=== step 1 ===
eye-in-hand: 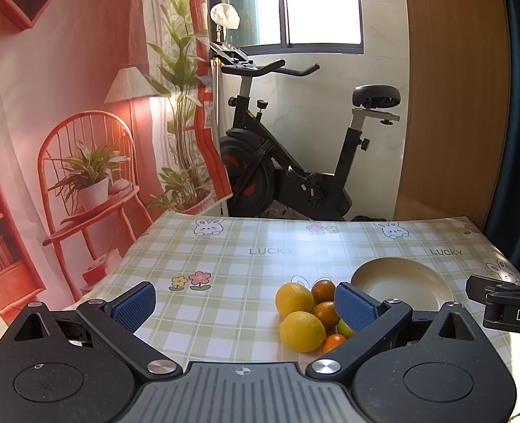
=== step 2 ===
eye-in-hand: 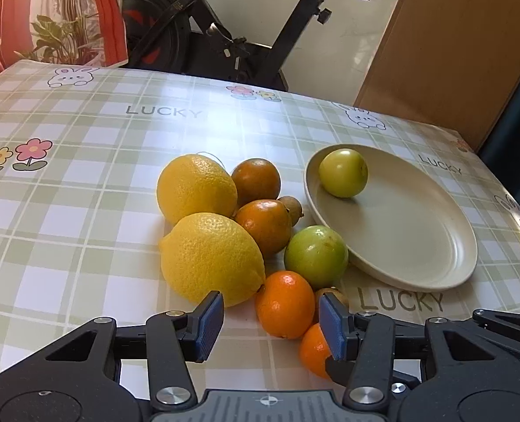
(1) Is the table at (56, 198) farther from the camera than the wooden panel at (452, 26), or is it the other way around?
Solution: In terms of distance to the camera, between the table at (56, 198) and the wooden panel at (452, 26) the larger belongs to the wooden panel.
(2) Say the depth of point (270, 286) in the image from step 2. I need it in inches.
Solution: Measured from the camera, point (270, 286) in the image from step 2 is 7.6 inches away.
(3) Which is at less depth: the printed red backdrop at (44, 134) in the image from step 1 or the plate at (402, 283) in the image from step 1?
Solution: From the camera's viewpoint, the closer of the printed red backdrop at (44, 134) in the image from step 1 and the plate at (402, 283) in the image from step 1 is the plate.
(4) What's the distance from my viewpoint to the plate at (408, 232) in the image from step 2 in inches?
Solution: From where the picture was taken, the plate at (408, 232) in the image from step 2 is about 11.9 inches away.
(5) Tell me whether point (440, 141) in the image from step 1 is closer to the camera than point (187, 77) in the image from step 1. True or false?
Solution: true
